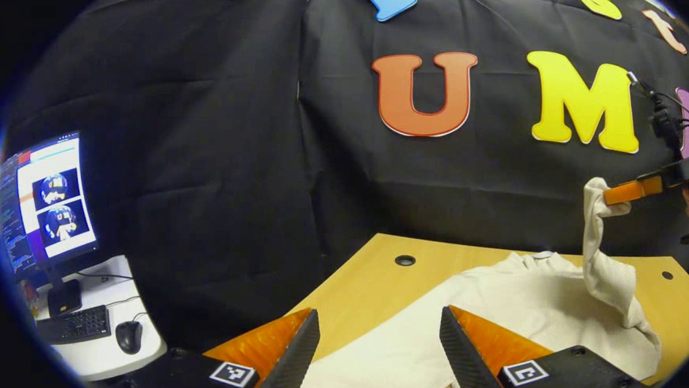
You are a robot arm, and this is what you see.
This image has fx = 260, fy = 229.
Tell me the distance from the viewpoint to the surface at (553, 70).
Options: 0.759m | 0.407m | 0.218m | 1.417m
0.407m

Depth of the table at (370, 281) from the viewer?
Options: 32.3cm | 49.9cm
49.9cm

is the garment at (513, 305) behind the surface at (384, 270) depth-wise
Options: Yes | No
No

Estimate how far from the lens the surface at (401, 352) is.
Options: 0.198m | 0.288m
0.288m

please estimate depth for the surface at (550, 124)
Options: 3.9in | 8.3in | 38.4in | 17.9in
17.9in

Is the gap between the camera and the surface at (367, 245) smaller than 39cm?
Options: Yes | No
No

